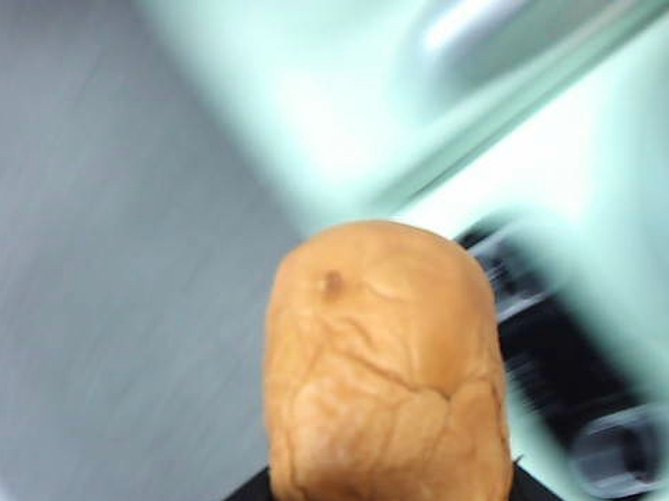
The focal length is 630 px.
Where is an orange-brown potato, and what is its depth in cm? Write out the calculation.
Position in the image: (387, 431)
Edges: (271, 457), (506, 439)
Size in pixels = sqrt((506 - 271)^2 + (457 - 439)^2) = 236 px
Real size: about 4.2 cm
Depth = focal length * real size / size in pixels = 630 * 4.2 / 236 = 11.2 cm
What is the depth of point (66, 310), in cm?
32.0
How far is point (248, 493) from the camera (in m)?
0.11
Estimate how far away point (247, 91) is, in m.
0.24
